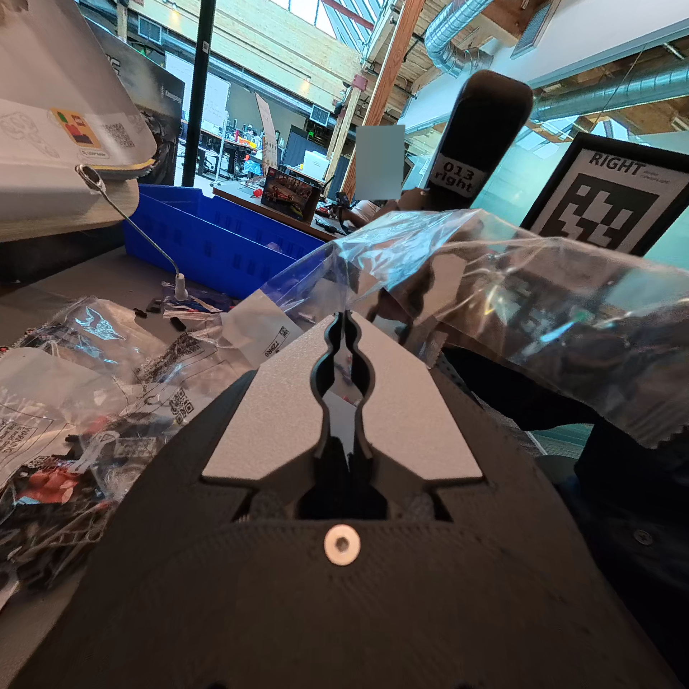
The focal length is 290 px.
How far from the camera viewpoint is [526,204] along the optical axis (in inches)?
126.67

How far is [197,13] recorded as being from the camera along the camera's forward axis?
4727 mm

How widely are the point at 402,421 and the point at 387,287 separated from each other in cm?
8.5

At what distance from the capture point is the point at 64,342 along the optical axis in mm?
241

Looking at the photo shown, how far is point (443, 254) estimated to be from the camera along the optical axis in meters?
0.14

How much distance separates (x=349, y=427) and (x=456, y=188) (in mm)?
253

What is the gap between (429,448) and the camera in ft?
0.23

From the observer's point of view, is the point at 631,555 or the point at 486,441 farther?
the point at 631,555

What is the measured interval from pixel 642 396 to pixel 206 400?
0.681ft

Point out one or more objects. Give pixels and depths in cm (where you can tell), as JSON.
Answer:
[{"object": "blue bin", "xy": [209, 238], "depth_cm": 42.3}, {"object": "clear plastic bag", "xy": [522, 298]}, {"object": "grey table", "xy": [97, 276], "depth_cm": 37.9}, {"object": "open booklet", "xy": [56, 93], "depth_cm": 14.2}]

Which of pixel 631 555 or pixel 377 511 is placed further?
pixel 631 555

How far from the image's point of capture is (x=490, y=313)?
5.11 inches

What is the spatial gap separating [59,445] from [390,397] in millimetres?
230

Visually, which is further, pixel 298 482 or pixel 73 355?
pixel 73 355

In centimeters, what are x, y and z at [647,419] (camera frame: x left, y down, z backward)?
(-11.1, 2.7, -10.6)

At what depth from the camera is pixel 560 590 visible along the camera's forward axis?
0.155ft

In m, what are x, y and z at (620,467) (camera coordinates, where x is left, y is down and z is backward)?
(-0.325, 0.145, -0.340)

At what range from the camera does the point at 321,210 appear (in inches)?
85.67
